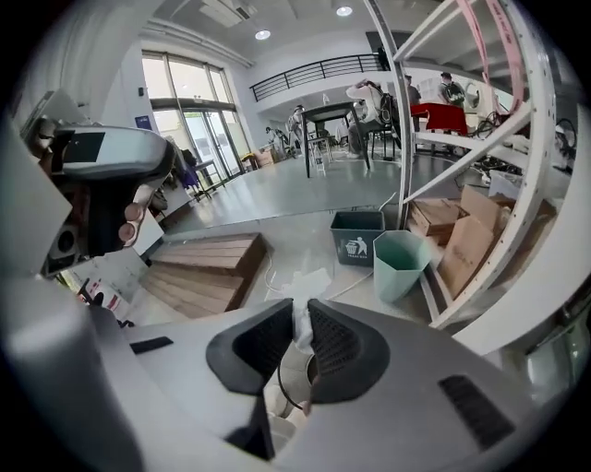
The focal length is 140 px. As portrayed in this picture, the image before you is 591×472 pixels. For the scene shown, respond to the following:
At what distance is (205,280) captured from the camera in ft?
2.852

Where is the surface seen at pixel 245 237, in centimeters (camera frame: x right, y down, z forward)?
(-41.1, 5.0, 102.3)

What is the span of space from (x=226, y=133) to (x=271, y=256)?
5.053 metres

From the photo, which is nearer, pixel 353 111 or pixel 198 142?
pixel 353 111

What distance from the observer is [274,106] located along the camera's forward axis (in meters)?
4.658

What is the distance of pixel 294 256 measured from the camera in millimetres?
1007

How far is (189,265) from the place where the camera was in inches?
37.48

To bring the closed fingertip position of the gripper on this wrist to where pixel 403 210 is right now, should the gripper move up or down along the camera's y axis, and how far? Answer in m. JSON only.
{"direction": "up", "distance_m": 0.165}

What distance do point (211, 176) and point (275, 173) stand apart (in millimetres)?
2061

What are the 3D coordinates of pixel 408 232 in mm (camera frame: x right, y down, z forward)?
(460, 8, 499)

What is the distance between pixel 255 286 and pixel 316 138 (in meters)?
2.075

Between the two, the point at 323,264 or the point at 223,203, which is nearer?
the point at 323,264

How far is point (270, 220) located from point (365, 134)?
2.005m

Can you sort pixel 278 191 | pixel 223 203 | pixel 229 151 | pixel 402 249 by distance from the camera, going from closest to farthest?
1. pixel 402 249
2. pixel 278 191
3. pixel 223 203
4. pixel 229 151

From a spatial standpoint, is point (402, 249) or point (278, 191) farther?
point (278, 191)

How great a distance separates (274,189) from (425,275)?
1.512m

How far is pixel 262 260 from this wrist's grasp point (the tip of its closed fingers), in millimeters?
1004

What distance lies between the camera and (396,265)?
1.931 feet

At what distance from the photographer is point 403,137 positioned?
47.7 centimetres

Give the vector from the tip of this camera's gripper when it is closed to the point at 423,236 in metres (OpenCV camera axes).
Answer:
(0.577, -0.027, 0.409)

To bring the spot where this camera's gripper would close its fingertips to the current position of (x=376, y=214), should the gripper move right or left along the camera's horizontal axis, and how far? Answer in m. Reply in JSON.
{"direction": "right", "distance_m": 0.418}

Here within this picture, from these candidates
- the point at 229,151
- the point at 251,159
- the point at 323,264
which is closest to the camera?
the point at 323,264

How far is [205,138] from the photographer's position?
3168 millimetres

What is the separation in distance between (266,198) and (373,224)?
985 mm

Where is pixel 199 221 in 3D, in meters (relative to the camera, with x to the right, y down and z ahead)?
(-1.173, -0.107, 1.430)

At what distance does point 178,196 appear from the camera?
2.200 meters

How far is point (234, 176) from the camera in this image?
4.268 m
